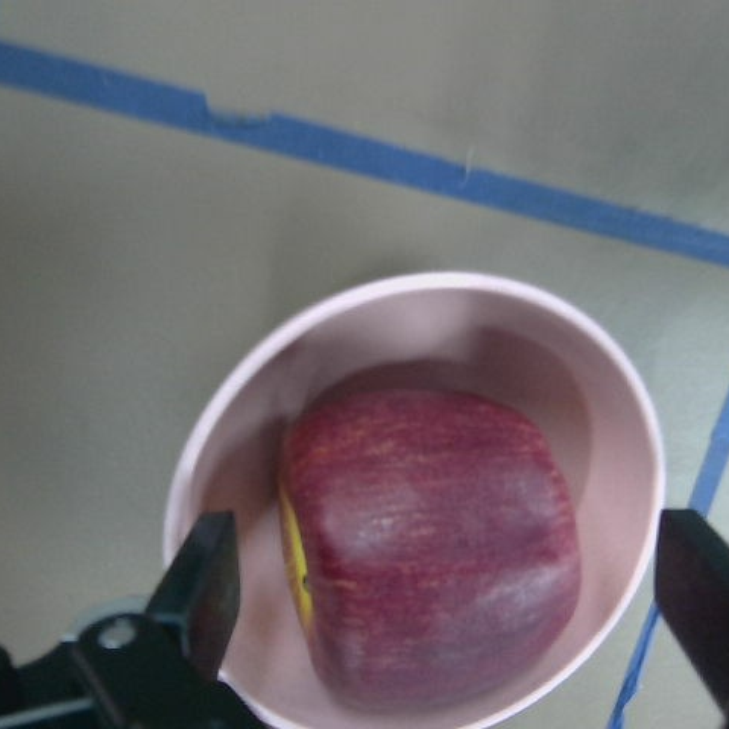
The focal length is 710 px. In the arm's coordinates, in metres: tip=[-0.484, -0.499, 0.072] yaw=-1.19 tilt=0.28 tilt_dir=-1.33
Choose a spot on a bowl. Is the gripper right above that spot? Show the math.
Bowl: at (541, 366)
Spot straight below the gripper: (444, 533)
Offset right in the picture ≈ 0.037 m
Offset up in the picture ≈ 0.030 m
Picture right, in the arm's axes = (cos(yaw), sin(yaw)) = (cos(-1.19), sin(-1.19)) = (0.372, -0.928)
Picture up, in the arm's axes = (-sin(yaw), cos(yaw)) = (0.928, 0.372)
Move = offset right × picture right + offset up × picture up = 0.037 × (0.372, -0.928) + 0.030 × (0.928, 0.372) = (0.042, -0.023) m
Goal = tip + move = (-0.484, -0.499) + (0.042, -0.023) = (-0.442, -0.522) m
Length of the move = √(0.042² + (-0.023)²) = 0.048 m
Lined up (within 0.02 m)? 0.048 ≥ 0.02, so no
